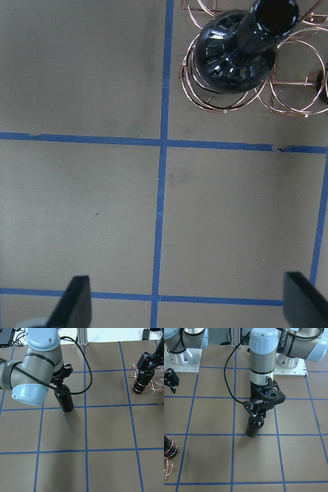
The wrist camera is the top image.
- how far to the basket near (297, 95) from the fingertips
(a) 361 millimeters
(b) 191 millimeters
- a
